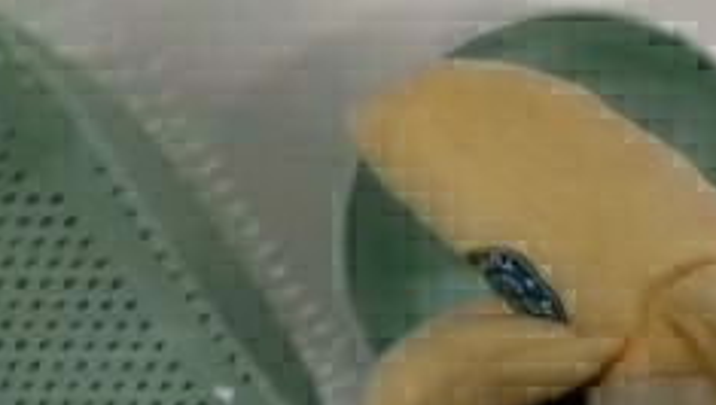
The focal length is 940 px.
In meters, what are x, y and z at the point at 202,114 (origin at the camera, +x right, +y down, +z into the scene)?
(-0.051, -0.029, 0.324)

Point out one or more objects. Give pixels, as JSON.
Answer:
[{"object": "peeled yellow banana", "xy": [552, 202]}]

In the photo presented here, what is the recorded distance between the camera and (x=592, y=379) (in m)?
0.15

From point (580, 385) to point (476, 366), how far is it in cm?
1.8

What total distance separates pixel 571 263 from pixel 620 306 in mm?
12

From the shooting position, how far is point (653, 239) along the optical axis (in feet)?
0.52

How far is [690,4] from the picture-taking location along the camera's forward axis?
31.3 centimetres

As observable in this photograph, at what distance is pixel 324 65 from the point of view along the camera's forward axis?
1.055ft

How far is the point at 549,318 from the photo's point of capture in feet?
0.54

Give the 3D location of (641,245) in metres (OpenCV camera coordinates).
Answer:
(0.049, 0.007, 0.160)

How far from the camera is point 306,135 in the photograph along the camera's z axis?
1.054ft

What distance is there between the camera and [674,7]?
1.028ft

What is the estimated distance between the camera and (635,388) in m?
0.15

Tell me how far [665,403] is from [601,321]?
0.058ft
